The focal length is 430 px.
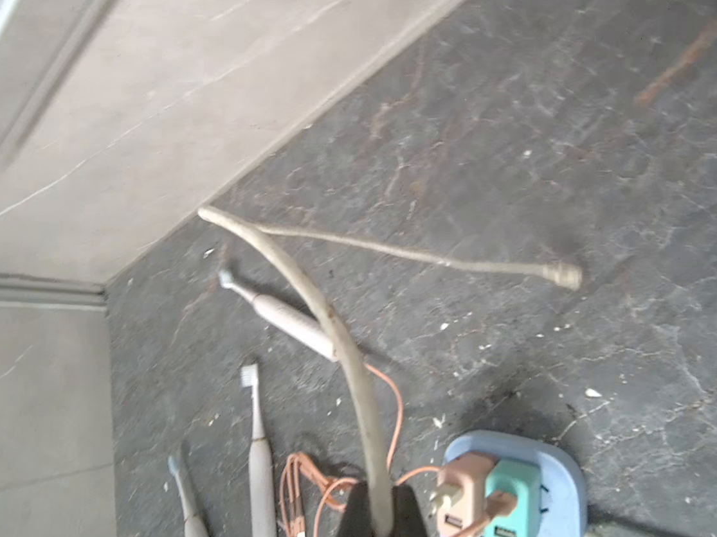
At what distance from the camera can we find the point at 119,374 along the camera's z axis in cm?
72.4

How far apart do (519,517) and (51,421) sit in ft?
2.54

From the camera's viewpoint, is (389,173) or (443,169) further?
(389,173)

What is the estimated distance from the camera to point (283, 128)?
0.51 metres

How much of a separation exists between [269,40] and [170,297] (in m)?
0.39

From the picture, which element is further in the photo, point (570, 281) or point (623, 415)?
point (570, 281)

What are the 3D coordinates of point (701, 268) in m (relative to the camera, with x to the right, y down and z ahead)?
(0.219, 0.000, 0.261)

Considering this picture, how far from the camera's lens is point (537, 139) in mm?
336

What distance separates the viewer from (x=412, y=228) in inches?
15.80

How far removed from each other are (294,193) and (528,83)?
27.5 centimetres

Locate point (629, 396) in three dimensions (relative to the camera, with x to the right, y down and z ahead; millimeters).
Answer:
(182, 80, 279)

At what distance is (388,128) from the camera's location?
1.416ft

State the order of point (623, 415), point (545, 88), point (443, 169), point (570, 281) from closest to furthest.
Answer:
1. point (623, 415)
2. point (570, 281)
3. point (545, 88)
4. point (443, 169)

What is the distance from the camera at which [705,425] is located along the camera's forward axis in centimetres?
25.3

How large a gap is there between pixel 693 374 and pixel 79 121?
22.44 inches

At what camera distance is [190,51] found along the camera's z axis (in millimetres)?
406

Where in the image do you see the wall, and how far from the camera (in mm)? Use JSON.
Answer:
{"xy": [205, 72], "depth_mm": 430}

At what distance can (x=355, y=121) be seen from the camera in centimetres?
46.1
